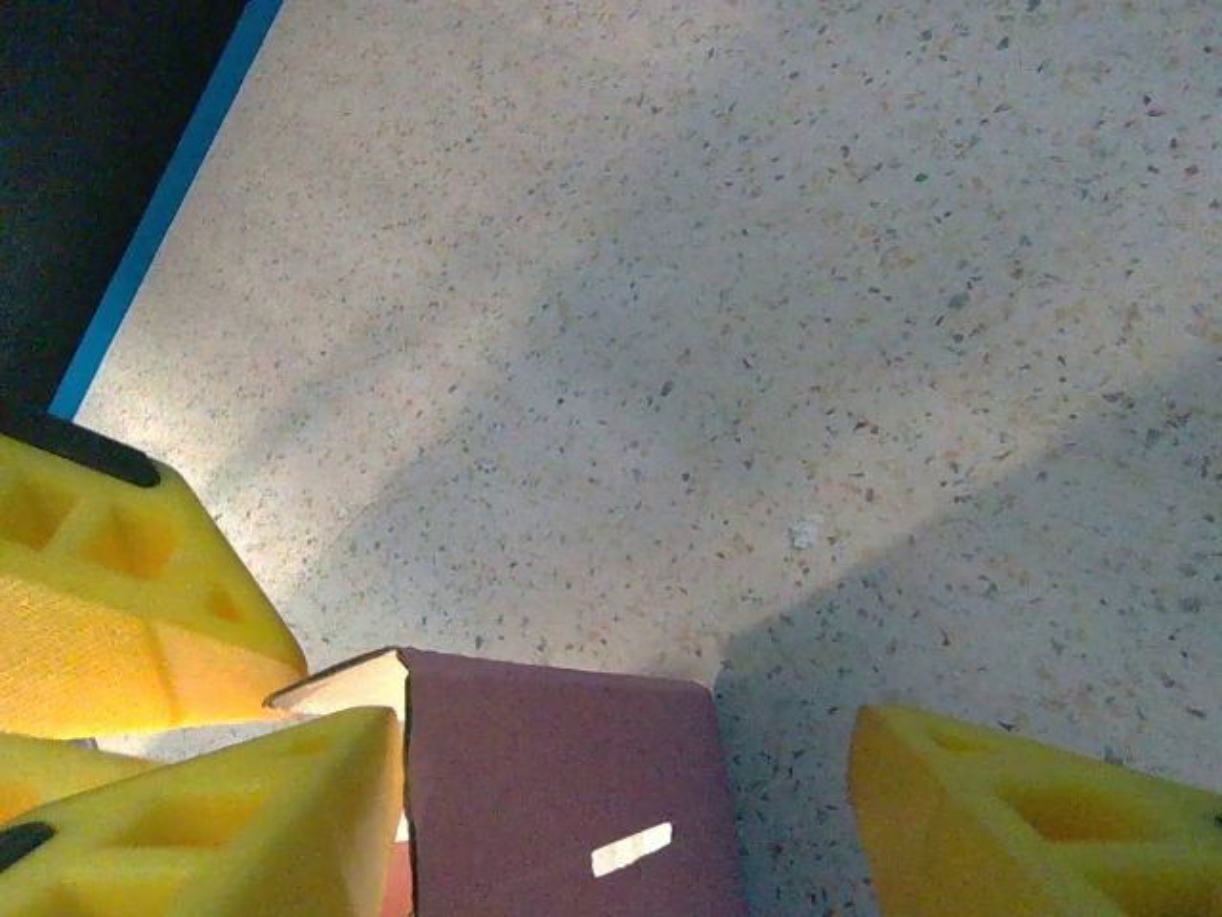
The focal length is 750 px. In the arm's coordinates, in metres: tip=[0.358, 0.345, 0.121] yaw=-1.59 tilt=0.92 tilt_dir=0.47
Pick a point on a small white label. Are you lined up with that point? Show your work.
Small white label: pixel (646, 841)
Spot straight below the gripper: (859, 726)
Gap right in the image ~ -0.029 m
Gap up in the image ~ -0.021 m
Image right, in the arm's axes = (cos(yaw), sin(yaw)) = (cos(-1.59), sin(-1.59)) = (-0.019, -1.000)
Image up, in the arm's axes = (-sin(yaw), cos(yaw)) = (1.000, -0.019)
Move = gap right * image right + gap up * image up = -0.029 * (-0.019, -1.000) + (-0.021) * (1.000, -0.019) = (-0.020, 0.029) m
New position = tip + move = (0.358, 0.345) + (-0.020, 0.029) = (0.338, 0.374) m
Distance to move = sqrt((-0.020)**2 + 0.029**2) = 0.035 m
Lined up (within 0.02 m)? 0.035 >= 0.02, so no
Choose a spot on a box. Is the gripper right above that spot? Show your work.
Box: pixel (566, 791)
Spot straight below the gripper: (859, 726)
Gap right in the image ~ -0.027 m
Gap up in the image ~ -0.010 m
Image right, in the arm's axes = (cos(yaw), sin(yaw)) = (cos(-1.59), sin(-1.59)) = (-0.019, -1.000)
Image up, in the arm's axes = (-sin(yaw), cos(yaw)) = (1.000, -0.019)
Move = gap right * image right + gap up * image up = -0.027 * (-0.019, -1.000) + (-0.010) * (1.000, -0.019) = (-0.009, 0.027) m
New position = tip + move = (0.358, 0.345) + (-0.009, 0.027) = (0.349, 0.372) m
Distance to move = sqrt((-0.009)**2 + 0.027**2) = 0.028 m
Lined up (within 0.02 m)? 0.028 >= 0.02, so no
